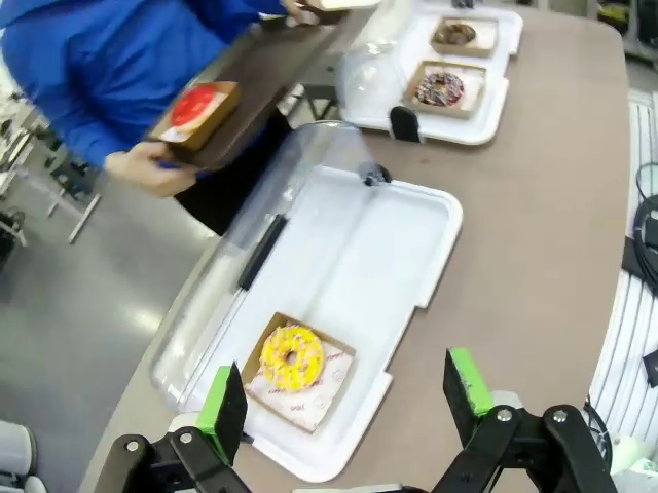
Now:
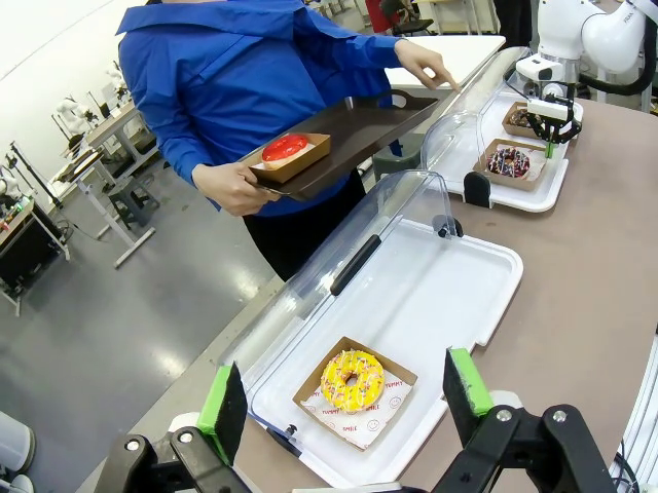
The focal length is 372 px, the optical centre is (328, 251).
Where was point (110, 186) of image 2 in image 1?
[51, 160]
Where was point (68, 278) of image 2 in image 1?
[28, 265]
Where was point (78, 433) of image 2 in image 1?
[72, 420]
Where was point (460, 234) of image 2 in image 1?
[388, 180]
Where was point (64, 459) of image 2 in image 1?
[66, 450]
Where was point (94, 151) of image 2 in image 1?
[25, 133]
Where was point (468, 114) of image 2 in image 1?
[384, 42]
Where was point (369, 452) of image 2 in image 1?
[320, 430]
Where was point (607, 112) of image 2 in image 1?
[548, 21]
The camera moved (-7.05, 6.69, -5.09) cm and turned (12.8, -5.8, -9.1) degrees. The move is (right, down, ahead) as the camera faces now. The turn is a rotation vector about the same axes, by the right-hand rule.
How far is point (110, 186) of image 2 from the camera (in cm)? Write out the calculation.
In image 1: (51, 160)
Lens distortion: too large to triangulate
Depth: about 411.4 cm
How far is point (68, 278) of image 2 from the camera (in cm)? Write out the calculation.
In image 1: (28, 265)
Lens distortion: too large to triangulate
Depth: about 311.6 cm
